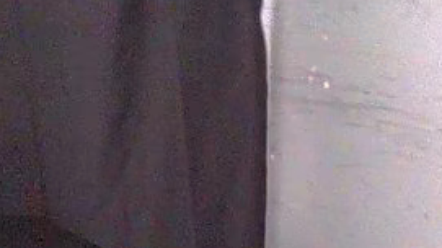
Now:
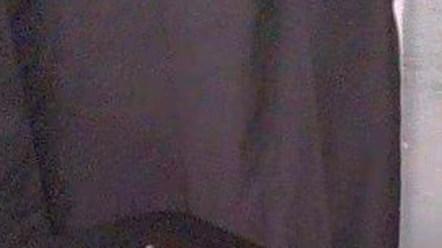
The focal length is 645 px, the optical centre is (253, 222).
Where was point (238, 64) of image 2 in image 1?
[101, 66]
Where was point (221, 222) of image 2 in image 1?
[80, 229]
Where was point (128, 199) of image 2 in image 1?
out of view
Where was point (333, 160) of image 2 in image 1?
[199, 170]
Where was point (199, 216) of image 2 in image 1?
[58, 222]
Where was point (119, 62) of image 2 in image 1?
out of view
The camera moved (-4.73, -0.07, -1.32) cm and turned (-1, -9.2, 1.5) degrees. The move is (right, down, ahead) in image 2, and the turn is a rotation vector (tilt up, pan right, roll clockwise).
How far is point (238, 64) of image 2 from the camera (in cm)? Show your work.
Match in image 1: (101, 66)
Lens distortion: small
Corrected for the turn = (101, 66) rotated by (1, 9.2, -1.5) degrees = (203, 61)
Disparity in x = 203 - 238 = -35 px
Pixels from centre = 203 - 253 = -50 px
Depth = (focal length * move right - pixels from centre * move ahead) / disparity = (645 * (-4.73) - (-50) * (-1.32)) / (-35) = (-3050.85 - 66) / (-35) = -3116.85 / (-35) = 89.1 cm
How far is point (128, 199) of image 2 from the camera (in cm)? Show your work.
Match in image 1: out of view, so can't triangulate
Estimated depth: about 90.3 cm
